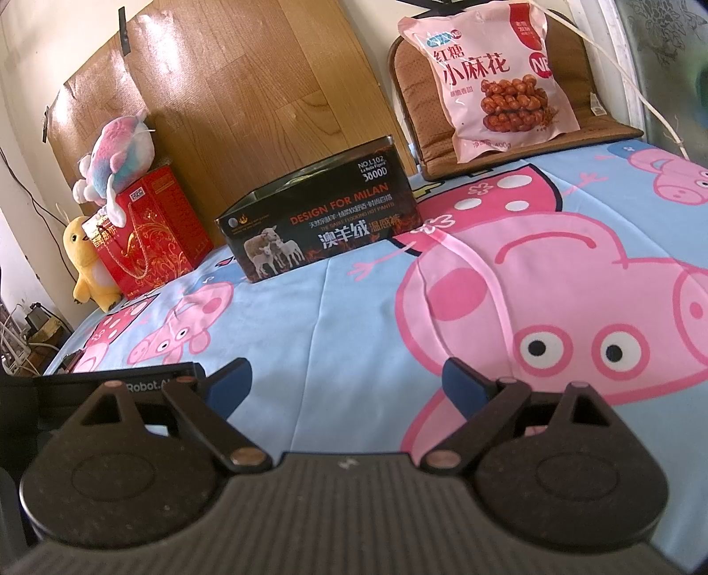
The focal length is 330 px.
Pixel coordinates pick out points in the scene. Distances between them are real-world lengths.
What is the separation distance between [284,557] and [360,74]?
0.559 meters

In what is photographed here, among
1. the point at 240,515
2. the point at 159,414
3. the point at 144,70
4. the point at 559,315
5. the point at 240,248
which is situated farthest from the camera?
the point at 144,70

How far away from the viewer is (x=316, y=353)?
0.713 feet

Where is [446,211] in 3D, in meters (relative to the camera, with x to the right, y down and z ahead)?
(0.102, -0.071, 0.319)

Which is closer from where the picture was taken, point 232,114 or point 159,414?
point 159,414

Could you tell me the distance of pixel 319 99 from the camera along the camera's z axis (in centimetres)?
48.2

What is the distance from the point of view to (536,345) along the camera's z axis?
0.148 meters

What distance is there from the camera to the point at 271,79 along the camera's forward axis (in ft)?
1.514

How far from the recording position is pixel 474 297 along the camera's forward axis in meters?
0.197

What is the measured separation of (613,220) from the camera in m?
0.189

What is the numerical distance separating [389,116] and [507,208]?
1.038 ft

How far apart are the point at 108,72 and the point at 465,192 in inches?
27.85

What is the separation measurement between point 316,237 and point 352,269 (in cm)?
6.0

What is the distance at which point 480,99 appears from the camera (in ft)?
1.230

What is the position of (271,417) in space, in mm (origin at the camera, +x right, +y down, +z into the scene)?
(-44, 82, 183)

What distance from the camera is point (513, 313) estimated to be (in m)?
0.171

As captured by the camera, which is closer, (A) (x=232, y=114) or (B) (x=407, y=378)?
(B) (x=407, y=378)

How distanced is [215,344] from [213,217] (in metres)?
0.413

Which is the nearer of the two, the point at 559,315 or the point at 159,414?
the point at 159,414

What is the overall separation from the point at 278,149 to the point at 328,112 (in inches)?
4.36

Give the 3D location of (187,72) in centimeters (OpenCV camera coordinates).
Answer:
(-28.3, -37.4, 45.3)

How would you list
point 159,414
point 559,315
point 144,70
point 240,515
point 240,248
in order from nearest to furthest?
point 240,515 < point 159,414 < point 559,315 < point 240,248 < point 144,70

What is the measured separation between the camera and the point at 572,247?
0.190 metres
